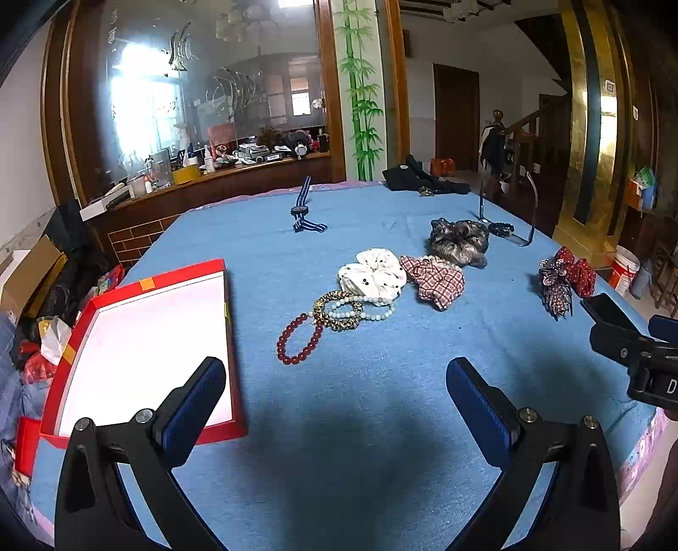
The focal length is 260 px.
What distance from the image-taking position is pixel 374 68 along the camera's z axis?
2.529 feet

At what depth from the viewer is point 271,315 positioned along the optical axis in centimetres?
29.8

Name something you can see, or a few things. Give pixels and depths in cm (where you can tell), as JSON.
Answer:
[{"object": "white dotted scrunchie", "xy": [373, 271]}, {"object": "pale bead bracelet", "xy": [364, 305]}, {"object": "plaid scrunchie", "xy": [436, 279], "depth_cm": 28.3}, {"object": "red bead bracelet", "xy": [298, 342]}, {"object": "dark grey scrunchie", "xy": [459, 241], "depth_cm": 34.9}, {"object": "leopard-print band", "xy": [345, 325]}]

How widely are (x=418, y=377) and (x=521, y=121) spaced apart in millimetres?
3150

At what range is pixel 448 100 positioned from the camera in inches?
133.73

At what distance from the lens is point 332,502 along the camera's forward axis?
13.2 centimetres

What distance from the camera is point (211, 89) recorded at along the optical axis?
0.754m

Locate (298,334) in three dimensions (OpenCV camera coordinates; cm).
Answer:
(-4.1, 5.4, 27.1)

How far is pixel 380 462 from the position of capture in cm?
15.5

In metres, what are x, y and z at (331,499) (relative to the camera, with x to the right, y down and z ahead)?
(-0.004, 0.148, 0.134)

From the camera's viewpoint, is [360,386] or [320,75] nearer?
[360,386]

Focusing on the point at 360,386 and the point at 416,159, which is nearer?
the point at 360,386

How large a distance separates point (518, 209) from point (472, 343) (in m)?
2.725

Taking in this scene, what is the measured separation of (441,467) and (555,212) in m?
2.695

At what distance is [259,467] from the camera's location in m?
0.154

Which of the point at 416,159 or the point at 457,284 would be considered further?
the point at 416,159

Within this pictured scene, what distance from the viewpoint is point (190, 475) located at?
14.0cm

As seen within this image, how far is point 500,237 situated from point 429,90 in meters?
4.438
